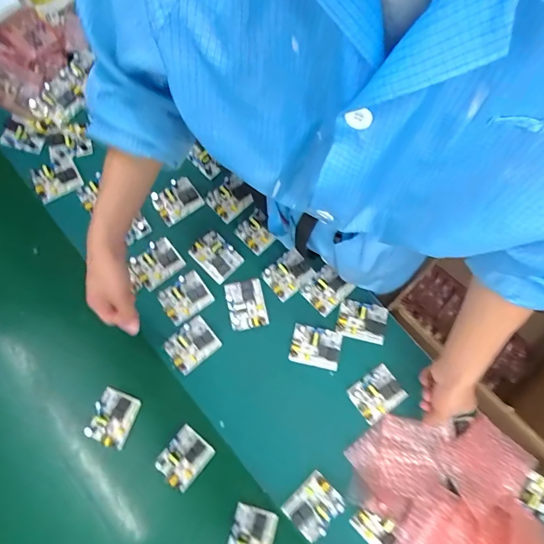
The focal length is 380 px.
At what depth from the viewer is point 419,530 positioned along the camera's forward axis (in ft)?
1.859

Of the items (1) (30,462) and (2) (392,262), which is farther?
(1) (30,462)

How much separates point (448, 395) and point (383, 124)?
0.403m

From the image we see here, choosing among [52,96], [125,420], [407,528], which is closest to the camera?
[407,528]

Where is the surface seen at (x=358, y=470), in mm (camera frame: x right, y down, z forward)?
(136, 313, 605)

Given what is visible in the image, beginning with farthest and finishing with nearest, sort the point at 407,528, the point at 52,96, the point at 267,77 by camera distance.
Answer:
the point at 52,96 > the point at 407,528 > the point at 267,77

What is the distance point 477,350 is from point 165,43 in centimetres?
47.8

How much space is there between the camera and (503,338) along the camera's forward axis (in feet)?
1.537

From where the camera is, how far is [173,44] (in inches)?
10.52

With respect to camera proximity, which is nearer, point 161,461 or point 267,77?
point 267,77

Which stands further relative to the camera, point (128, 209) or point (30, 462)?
point (30, 462)

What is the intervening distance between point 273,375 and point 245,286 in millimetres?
202

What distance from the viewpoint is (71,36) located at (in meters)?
0.784

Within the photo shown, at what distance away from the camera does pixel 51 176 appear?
2.363 feet

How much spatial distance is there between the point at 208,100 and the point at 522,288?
1.175ft

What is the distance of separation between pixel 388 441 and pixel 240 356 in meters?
0.306

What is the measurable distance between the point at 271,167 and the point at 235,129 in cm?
5.6

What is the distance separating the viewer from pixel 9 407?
0.826m

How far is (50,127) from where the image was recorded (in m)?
0.750

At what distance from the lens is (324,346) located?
26.04 inches

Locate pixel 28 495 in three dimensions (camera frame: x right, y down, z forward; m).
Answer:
(-0.480, 0.440, 0.756)

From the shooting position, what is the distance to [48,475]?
0.789 meters

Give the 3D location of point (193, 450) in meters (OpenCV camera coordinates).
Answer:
(-0.130, 0.297, 0.638)
